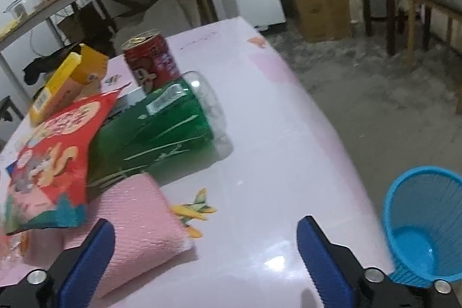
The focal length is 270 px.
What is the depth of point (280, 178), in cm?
23.3
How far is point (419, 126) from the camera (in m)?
0.74
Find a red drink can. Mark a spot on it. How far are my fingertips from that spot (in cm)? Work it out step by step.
Where the fingertips would meet: at (209, 227), depth ≈ 12.9 cm
Red drink can: at (152, 59), depth ≈ 33.4 cm
Ahead = object depth − fingertip depth = 33.4 − 12.9 = 20.5 cm
Right of the fingertips ≈ -7.5 cm
Down from the fingertips ≈ -16.1 cm
Distance = √(ahead² + right² + down²) = √(20.5² + (-7.5)² + (-16.1)²) = 27.1 cm
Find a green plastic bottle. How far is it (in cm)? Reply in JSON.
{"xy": [154, 133], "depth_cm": 23.8}
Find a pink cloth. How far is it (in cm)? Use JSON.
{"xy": [141, 228], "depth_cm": 19.8}
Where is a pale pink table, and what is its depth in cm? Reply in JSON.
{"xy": [271, 137], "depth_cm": 27.3}
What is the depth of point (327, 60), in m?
1.19
